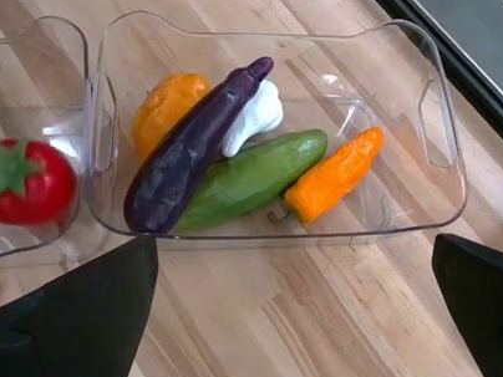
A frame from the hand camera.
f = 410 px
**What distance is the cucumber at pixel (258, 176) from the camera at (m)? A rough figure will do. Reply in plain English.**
Along the camera's viewing axis, the cucumber at pixel (258, 176) is 0.33 m out.

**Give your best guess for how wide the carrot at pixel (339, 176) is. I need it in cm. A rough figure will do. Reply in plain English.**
The carrot at pixel (339, 176) is roughly 4 cm across.

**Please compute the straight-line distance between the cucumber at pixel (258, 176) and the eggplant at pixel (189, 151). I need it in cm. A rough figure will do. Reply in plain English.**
The distance from the cucumber at pixel (258, 176) to the eggplant at pixel (189, 151) is 7 cm.

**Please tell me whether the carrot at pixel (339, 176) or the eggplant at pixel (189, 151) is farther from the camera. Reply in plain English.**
Between the carrot at pixel (339, 176) and the eggplant at pixel (189, 151), the one lying at greater depth is the carrot.

